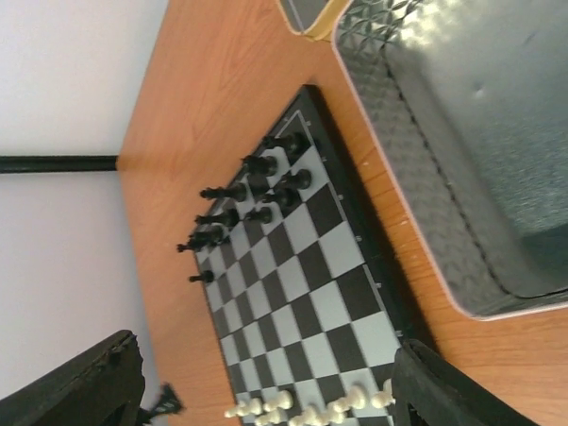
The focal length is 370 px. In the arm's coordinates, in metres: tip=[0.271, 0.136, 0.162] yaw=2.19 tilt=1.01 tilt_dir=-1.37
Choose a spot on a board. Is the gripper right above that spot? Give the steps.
Board: at (313, 307)
Going straight down, the gripper lands at: (526, 267)
Error right in the picture ≈ -0.139 m
Error up in the picture ≈ -0.058 m
Picture right, in the arm's axes = (cos(yaw), sin(yaw)) = (cos(2.19), sin(2.19)) = (-0.580, 0.814)
Picture up, in the arm's axes = (-sin(yaw), cos(yaw)) = (-0.814, -0.580)
Move = error right × picture right + error up × picture up = -0.139 × (-0.580, 0.814) + (-0.058) × (-0.814, -0.580) = (0.128, -0.080) m
Goal = tip + move = (0.271, 0.136) + (0.128, -0.080) = (0.399, 0.056) m
Distance to move = √(0.128² + (-0.080)²) = 0.151 m
Lined up (within 0.02 m)? 0.151 ≥ 0.02, so no
